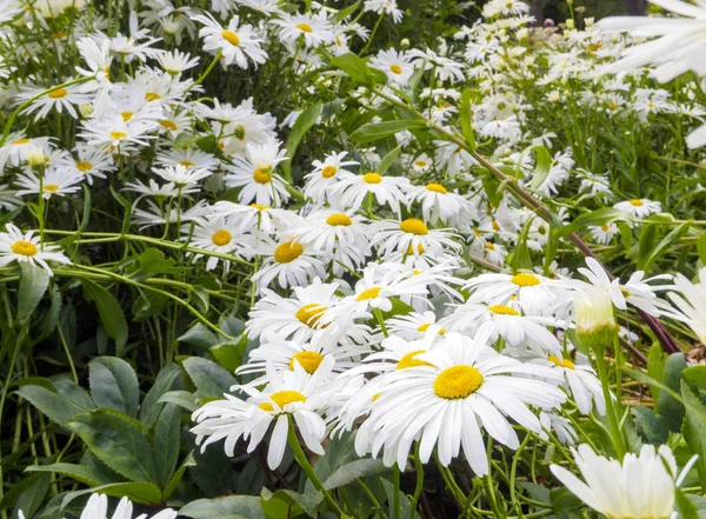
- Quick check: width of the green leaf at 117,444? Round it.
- Approximately 3 cm
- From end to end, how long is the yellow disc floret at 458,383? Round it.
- Approximately 2 cm
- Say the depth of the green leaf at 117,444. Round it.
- Approximately 71 cm
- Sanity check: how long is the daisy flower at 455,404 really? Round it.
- Approximately 9 cm
